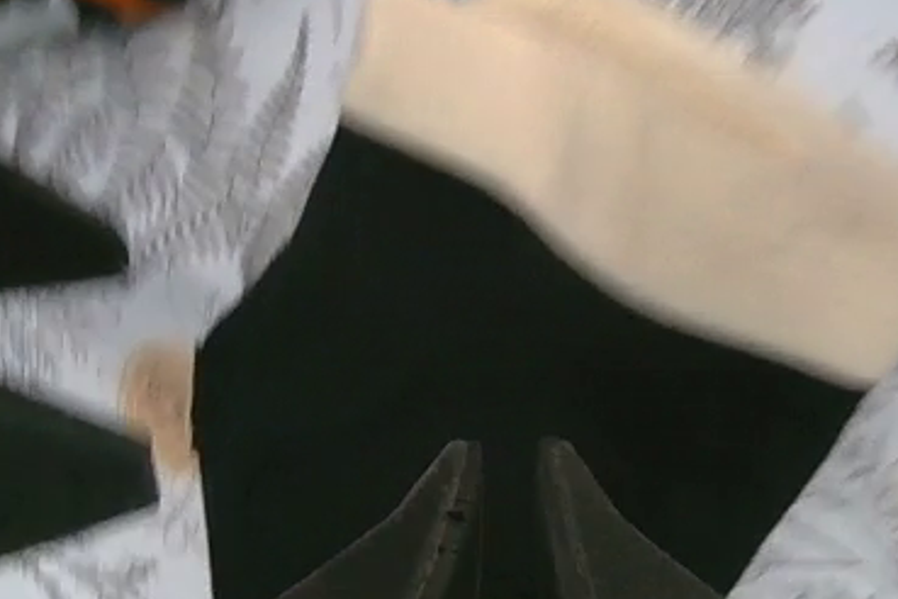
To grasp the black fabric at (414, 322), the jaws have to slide left.
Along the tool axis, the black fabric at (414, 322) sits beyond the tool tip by 0.077 metres.
